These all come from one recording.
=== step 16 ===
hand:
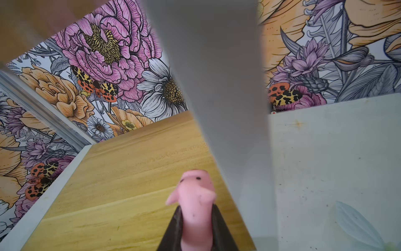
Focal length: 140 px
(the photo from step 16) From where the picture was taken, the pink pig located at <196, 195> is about 8.3 cm away.
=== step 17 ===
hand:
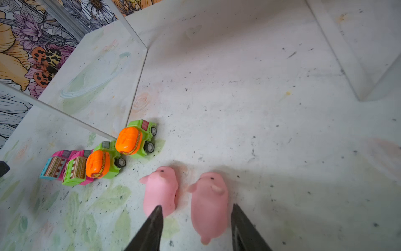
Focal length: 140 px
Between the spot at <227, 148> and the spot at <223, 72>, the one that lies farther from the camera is the spot at <223, 72>.
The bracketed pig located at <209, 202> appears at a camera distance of 10.6 cm.
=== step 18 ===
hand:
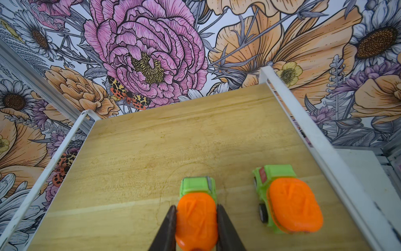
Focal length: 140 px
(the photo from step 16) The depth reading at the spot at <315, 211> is 22.6 cm.
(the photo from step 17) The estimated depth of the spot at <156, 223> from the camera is 7.6 cm.
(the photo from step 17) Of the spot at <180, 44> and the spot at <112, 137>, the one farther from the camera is the spot at <180, 44>.
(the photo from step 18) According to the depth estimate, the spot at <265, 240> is 10.5 cm from the camera.
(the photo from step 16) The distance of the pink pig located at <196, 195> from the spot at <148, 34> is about 39.1 cm.
